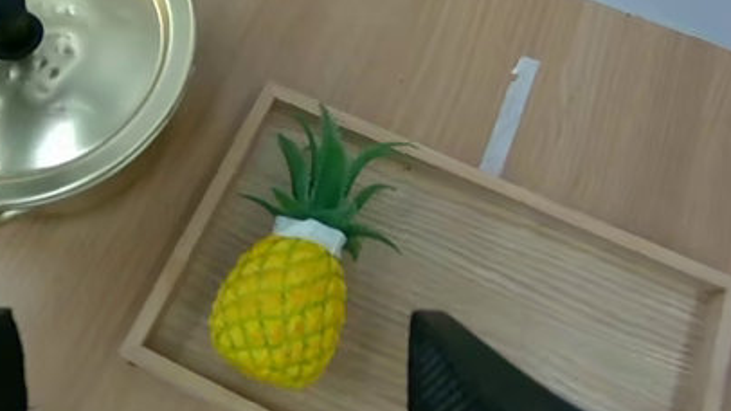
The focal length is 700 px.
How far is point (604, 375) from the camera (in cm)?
33.6
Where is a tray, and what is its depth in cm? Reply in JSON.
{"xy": [600, 312], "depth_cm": 34.7}
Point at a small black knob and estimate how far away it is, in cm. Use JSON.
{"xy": [11, 35], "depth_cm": 31.5}
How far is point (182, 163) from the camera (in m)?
0.388
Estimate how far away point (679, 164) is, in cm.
38.8
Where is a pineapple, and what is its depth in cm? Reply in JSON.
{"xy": [279, 305], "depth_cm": 29.0}
